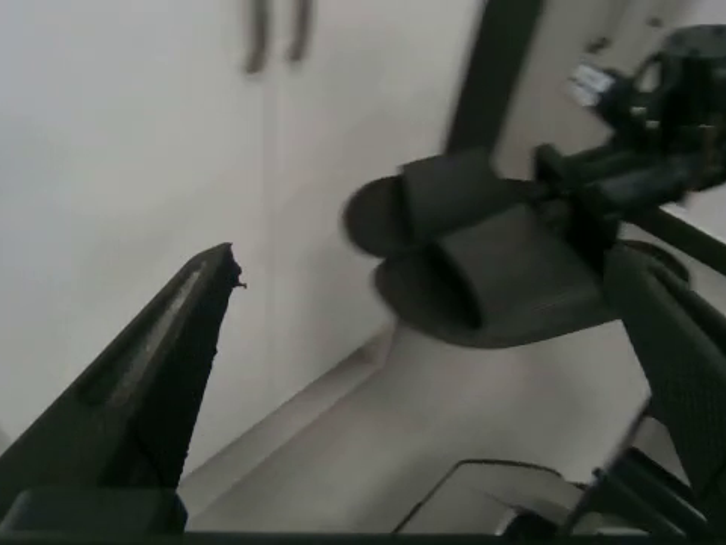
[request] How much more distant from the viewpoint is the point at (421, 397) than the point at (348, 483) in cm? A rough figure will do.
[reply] 9 cm
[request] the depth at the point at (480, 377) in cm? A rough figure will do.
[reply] 73 cm
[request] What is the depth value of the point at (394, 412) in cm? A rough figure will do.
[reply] 67 cm
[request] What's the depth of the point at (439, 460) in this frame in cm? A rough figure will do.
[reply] 64 cm
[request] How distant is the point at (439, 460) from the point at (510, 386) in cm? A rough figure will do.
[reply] 18 cm
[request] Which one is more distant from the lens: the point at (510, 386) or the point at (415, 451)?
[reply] The point at (510, 386)
